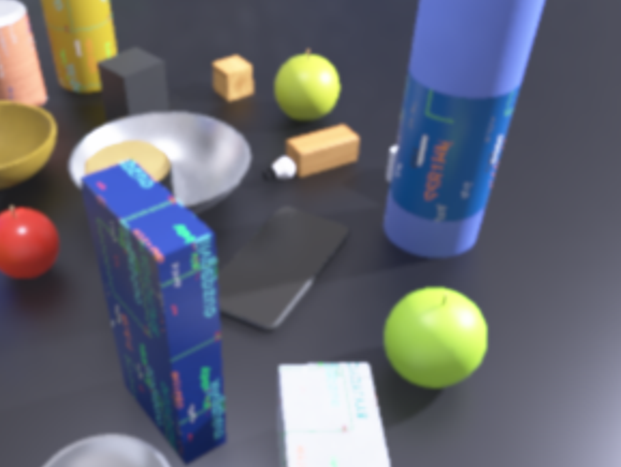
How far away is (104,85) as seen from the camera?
30.85 inches

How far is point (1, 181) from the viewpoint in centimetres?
66.5

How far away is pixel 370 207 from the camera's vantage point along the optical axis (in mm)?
703

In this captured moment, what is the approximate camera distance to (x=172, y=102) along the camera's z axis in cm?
85.8

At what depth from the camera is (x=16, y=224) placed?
0.566m

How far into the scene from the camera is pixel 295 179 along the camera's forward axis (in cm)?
73.7

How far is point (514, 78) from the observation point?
0.557m

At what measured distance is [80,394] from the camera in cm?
49.5

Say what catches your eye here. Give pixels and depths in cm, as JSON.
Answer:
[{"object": "jar", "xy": [76, 11], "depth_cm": 80.3}, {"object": "box", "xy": [160, 304], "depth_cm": 36.1}, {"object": "can", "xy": [1, 50], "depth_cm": 76.5}]
